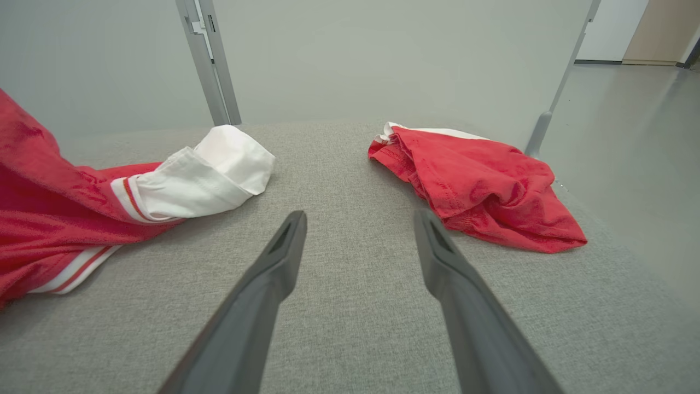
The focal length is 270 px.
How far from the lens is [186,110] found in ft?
2.322

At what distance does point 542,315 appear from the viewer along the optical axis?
18.4 cm

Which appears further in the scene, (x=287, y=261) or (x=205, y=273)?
(x=205, y=273)

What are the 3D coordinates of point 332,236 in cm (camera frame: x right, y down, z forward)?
(-1.4, 3.3, 23.2)

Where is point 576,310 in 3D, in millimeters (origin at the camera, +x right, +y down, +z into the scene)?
(164, 81, 188)

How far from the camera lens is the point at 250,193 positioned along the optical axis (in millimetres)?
250

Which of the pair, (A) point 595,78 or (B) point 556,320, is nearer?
(B) point 556,320

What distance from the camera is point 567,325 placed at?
0.587 ft

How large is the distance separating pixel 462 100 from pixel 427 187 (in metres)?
0.709

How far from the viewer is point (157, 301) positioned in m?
0.184

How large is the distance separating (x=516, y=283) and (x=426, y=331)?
3.33 inches

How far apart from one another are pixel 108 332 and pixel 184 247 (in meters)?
0.072

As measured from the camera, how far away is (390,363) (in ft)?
0.531

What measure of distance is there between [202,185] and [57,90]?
2.559 ft

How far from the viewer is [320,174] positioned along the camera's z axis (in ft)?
0.994

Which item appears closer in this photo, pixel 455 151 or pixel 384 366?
pixel 384 366

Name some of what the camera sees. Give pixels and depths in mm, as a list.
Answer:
- shirt (48, 203): 181 mm

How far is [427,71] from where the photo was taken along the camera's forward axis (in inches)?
29.03
